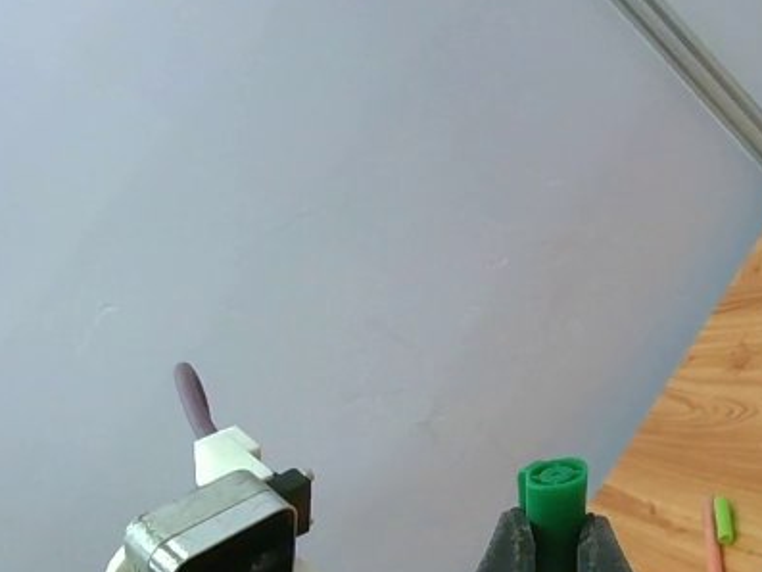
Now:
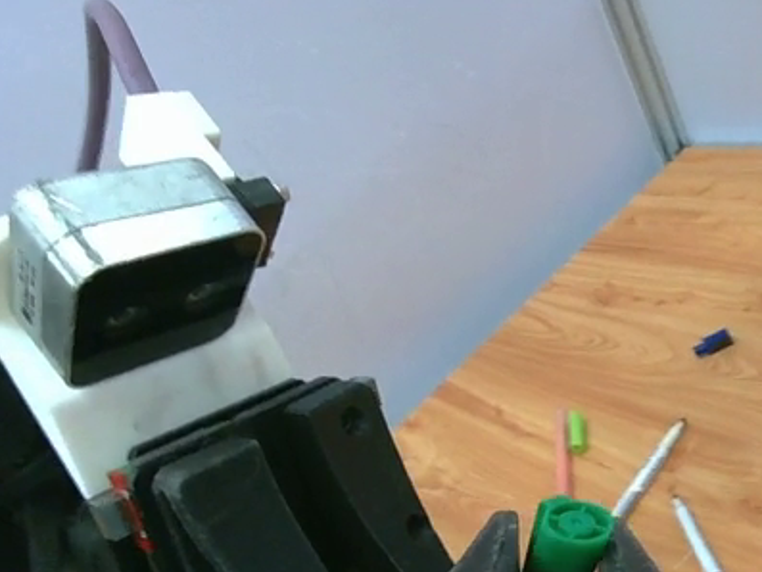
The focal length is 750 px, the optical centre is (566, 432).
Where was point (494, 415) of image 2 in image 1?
[648, 513]
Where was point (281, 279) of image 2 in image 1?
[429, 428]
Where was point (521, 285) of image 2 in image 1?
[663, 364]
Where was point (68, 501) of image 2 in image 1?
out of view
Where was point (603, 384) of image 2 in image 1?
[747, 459]
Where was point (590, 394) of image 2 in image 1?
[735, 472]
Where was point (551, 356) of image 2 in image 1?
[695, 437]
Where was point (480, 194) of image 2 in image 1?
[597, 291]
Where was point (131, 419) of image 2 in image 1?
out of view
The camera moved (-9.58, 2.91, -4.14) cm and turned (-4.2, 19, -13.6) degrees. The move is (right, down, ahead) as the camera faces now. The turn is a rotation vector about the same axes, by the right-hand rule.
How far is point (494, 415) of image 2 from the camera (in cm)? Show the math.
Same point in image 1: (648, 513)
Lens distortion: small
With the camera's turn undone = (648, 513) rotated by (4.2, -19, 13.6) degrees = (383, 446)
Shift in x = 383 − 494 = -111 px
Pixels from centre = 383 − 566 = -183 px
Depth = (focal length × move right − pixels from centre × move ahead) ÷ shift = (750 × (-9.58) − (-183) × (-4.14)) ÷ (-111) = (-7185 − 757.62) ÷ (-111) = -7942.62 ÷ (-111) = 71.6 cm
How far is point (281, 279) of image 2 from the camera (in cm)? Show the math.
Same point in image 1: (429, 428)
Lens distortion: small
With the camera's turn undone = (429, 428) rotated by (4.2, -19, 13.6) degrees = (158, 300)
Shift in x = 158 − 281 = -123 px
Pixels from centre = 158 − 566 = -408 px
Depth = (focal length × move right − pixels from centre × move ahead) ÷ shift = (750 × (-9.58) − (-408) × (-4.14)) ÷ (-123) = (-7185 − 1689.12) ÷ (-123) = -8874.12 ÷ (-123) = 72.1 cm
